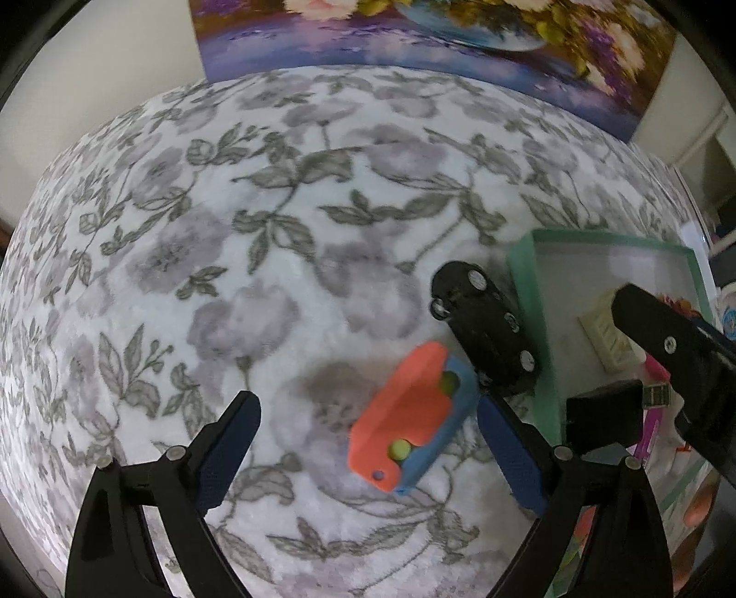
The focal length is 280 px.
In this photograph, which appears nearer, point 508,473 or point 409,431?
point 508,473

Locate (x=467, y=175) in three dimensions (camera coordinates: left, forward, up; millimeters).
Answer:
(-72, 173, 100)

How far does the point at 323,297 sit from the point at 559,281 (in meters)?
0.151

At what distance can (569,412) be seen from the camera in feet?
0.426

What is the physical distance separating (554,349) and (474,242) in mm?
83

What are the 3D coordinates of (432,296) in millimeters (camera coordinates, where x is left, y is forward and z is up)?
(-35, 148, 11)

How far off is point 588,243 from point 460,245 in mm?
99

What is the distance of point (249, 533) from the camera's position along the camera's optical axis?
11.5 centimetres

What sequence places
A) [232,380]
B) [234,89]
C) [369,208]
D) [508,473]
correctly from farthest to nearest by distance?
[234,89] → [369,208] → [232,380] → [508,473]

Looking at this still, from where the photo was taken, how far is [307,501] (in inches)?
4.83

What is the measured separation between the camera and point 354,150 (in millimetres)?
163

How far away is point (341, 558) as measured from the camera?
0.113m

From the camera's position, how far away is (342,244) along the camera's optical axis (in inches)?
6.25

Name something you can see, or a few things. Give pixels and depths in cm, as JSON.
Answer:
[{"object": "green box", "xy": [536, 318], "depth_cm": 12.5}, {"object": "black toy car", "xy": [483, 322], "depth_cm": 12.6}]

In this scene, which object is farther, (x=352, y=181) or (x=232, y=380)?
(x=352, y=181)

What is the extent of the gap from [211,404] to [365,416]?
87 mm

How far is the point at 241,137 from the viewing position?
18.5cm

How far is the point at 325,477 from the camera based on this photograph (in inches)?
5.00
